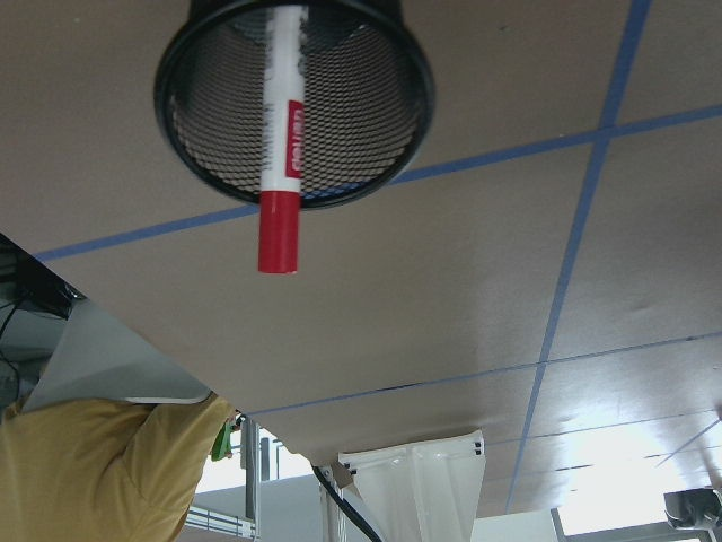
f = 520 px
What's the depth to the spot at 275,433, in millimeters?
847 millimeters, roughly.
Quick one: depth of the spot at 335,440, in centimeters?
The camera is 91.1 centimeters from the spot at 335,440.
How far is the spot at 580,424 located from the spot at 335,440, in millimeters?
That's roughly 440 millimeters.
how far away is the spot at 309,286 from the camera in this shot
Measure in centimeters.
Roughly 47.0 centimeters from the viewpoint.
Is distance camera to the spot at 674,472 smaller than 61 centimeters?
no
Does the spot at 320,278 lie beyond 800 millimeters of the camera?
no
